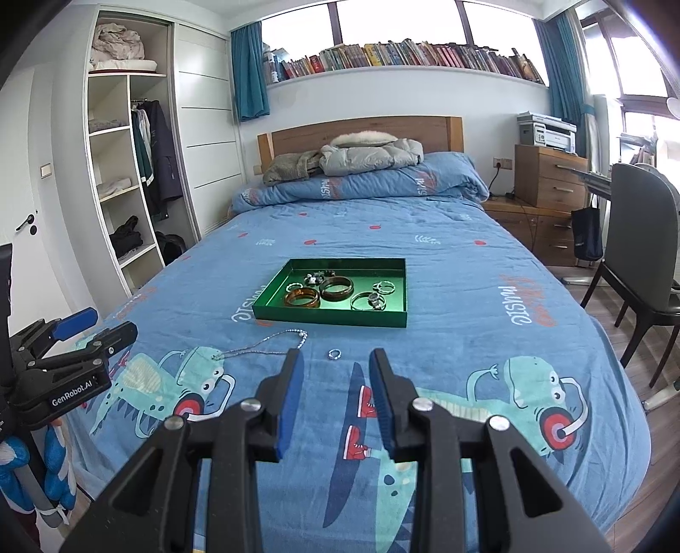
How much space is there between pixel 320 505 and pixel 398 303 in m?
0.390

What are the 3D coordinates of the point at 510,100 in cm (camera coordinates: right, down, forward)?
(131.6, -141.2, 125.9)

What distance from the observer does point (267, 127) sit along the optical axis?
1785 millimetres

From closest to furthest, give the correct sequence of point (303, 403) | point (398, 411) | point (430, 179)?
point (398, 411) < point (303, 403) < point (430, 179)

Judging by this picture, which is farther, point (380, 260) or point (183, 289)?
point (183, 289)

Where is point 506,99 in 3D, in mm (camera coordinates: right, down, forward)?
(1286, -1410, 1267)

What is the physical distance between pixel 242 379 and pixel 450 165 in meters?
1.505

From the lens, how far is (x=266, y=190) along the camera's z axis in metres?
1.509

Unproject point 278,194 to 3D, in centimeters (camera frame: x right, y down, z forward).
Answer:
(-35.3, -56.0, 149.2)

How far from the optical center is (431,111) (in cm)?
148.9

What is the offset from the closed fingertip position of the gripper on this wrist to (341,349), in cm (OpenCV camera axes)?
(0.7, 6.6, 28.5)

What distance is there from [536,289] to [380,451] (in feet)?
1.669

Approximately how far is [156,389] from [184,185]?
149.9 cm

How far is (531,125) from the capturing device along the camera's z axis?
3.712ft

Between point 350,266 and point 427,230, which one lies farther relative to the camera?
point 427,230

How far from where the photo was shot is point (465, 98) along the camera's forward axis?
136.9cm

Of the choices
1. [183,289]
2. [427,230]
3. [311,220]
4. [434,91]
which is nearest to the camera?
[183,289]

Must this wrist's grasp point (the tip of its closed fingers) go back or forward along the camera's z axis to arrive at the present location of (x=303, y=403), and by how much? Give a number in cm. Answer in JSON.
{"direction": "forward", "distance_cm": 20.6}

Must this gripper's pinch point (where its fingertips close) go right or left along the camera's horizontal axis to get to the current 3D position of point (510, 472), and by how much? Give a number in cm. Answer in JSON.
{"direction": "right", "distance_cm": 4.6}

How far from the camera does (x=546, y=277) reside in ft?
1.742

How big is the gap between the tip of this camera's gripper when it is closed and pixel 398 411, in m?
0.055

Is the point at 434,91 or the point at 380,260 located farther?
the point at 434,91

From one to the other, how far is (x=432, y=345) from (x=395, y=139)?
1528 mm

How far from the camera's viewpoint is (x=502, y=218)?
140.1 centimetres

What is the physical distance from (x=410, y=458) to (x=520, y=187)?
2123mm

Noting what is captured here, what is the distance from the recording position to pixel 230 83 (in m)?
1.589

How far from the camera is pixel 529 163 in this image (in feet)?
4.208
